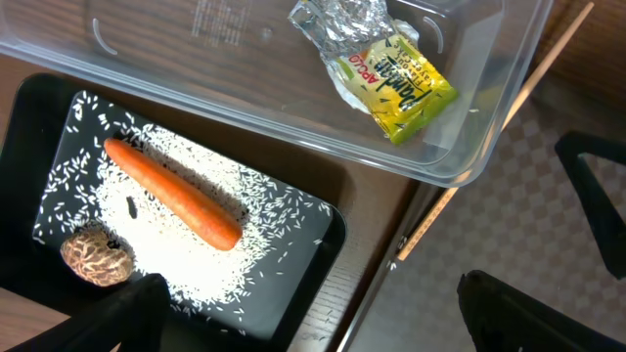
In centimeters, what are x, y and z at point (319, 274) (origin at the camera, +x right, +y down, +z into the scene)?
(0.3, 8.6, 28.0)

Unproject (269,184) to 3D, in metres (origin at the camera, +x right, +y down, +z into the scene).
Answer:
(-0.040, 0.007, 0.280)

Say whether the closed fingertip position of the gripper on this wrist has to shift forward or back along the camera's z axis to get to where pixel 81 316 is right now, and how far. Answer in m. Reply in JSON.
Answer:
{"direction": "back", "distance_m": 0.028}

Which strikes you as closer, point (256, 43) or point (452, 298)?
point (256, 43)

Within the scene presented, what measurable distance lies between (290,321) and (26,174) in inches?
10.48

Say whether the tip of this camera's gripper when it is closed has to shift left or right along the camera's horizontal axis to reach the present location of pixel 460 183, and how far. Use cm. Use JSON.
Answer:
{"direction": "right", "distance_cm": 8.3}

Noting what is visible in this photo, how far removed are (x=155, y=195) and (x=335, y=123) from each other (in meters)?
0.165

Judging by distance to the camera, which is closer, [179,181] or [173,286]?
[179,181]

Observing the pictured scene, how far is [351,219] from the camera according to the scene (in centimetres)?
29.0

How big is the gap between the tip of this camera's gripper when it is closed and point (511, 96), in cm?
15.2

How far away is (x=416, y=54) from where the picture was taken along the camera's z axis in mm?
224

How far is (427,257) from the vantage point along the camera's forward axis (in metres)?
0.290

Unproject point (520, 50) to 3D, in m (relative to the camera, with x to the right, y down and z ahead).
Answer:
(0.108, -0.067, 0.166)

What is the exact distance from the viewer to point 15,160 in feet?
0.849

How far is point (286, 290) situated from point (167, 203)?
133 mm

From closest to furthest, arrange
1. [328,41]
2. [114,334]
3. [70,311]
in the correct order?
[114,334] < [328,41] < [70,311]

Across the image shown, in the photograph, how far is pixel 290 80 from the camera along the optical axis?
10.45 inches

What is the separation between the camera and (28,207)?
0.286 metres

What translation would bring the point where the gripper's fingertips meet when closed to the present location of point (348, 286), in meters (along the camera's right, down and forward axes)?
(0.033, 0.070, 0.207)

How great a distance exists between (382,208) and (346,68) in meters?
0.128

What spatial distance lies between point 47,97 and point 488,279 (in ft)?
1.077

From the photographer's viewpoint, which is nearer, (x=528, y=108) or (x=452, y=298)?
(x=528, y=108)

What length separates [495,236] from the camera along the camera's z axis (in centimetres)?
28.4

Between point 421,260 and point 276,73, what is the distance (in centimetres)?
21.0

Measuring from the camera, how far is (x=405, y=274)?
29.4 centimetres

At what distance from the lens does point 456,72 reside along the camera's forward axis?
24.1 centimetres

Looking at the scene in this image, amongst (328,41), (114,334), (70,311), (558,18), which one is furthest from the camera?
(70,311)
